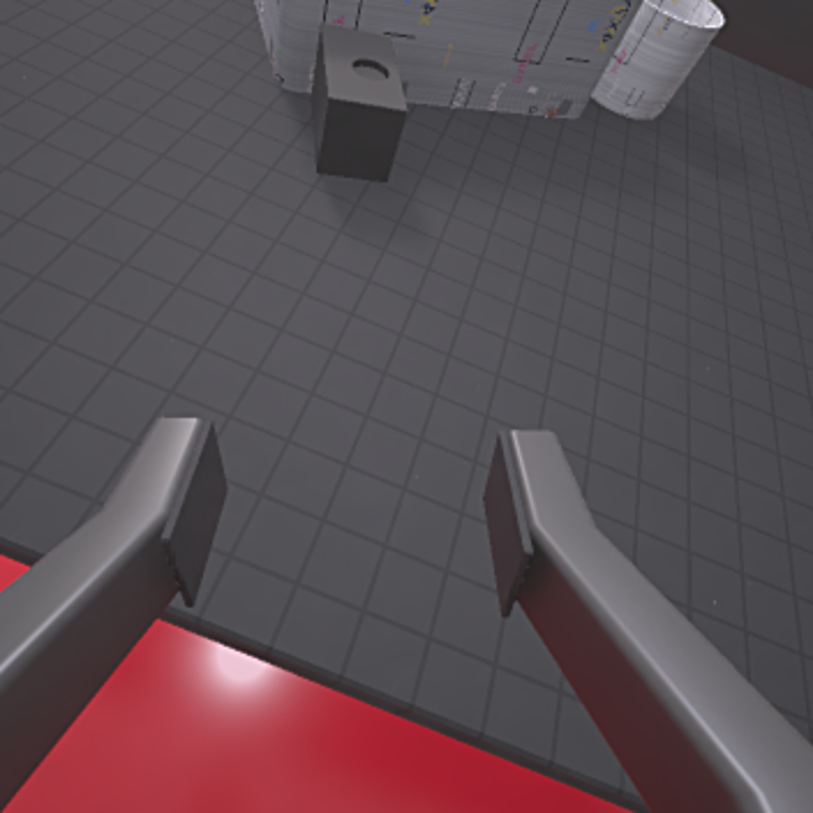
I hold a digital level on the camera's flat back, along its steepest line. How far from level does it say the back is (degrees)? 36
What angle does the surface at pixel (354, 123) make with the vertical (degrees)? 0
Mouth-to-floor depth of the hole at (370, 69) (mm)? 5
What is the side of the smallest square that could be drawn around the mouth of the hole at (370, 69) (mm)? 24
